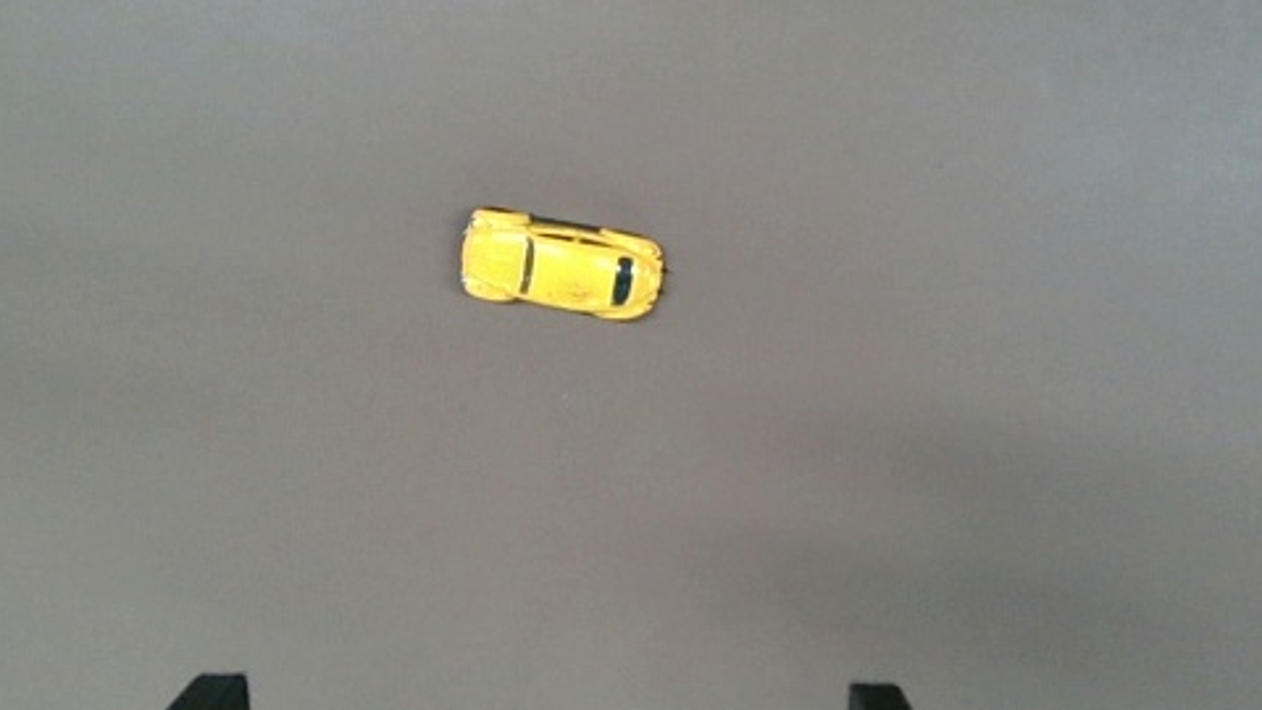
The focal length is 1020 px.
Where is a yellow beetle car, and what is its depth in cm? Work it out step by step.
Location: (521, 256)
Opposite edges: (464, 250), (662, 280)
Span in the image = √((662 − 464)² + (280 − 250)²) = 200 px
True span ≈ 10.5 cm
Distance = focal length × true span / span in the image = 1020 × 10.5 / 200 = 53.5 cm
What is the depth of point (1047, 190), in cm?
54.5
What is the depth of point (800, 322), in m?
0.56
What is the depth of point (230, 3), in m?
0.54
